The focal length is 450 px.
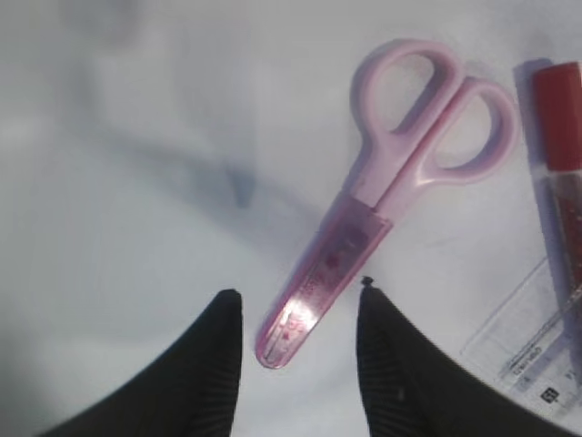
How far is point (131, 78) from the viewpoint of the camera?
0.144 meters

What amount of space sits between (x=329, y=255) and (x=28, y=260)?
0.104 metres

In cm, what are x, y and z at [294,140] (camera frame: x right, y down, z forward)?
(0.1, -2.1, 14.8)

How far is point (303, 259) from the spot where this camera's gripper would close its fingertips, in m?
0.039

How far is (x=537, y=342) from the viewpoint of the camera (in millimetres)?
165

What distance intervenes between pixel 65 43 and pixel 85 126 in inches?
1.01

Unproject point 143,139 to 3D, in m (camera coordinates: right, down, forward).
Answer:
(-0.049, -0.021, 0.148)

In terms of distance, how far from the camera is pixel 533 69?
5.69 inches

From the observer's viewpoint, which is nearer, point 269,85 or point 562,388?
point 269,85

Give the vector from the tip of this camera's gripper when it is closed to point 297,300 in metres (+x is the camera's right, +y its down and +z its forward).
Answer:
(0.000, 0.003, 0.039)

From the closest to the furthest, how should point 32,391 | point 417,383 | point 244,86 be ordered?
point 417,383 < point 244,86 < point 32,391

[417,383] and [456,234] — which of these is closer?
[417,383]

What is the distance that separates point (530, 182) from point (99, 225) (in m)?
0.147

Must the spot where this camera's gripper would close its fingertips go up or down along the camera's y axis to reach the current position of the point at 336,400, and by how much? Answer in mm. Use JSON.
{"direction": "down", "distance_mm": 42}

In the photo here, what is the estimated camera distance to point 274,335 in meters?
0.163

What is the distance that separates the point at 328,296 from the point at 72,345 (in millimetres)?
95

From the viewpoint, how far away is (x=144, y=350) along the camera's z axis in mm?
164

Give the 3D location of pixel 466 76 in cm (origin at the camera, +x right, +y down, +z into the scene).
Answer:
(5.6, -4.1, 14.5)

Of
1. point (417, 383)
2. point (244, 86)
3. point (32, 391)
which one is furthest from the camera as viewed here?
point (32, 391)

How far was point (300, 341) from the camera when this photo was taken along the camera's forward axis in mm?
163

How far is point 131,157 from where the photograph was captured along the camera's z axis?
0.149 m

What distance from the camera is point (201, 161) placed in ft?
0.490

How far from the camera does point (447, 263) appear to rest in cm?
15.8

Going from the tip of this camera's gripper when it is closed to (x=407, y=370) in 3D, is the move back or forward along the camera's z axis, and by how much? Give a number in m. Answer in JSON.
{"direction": "back", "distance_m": 0.041}

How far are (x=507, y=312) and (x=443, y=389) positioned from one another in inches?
4.08

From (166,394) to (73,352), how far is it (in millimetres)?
112

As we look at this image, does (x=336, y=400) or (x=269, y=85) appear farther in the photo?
(x=336, y=400)
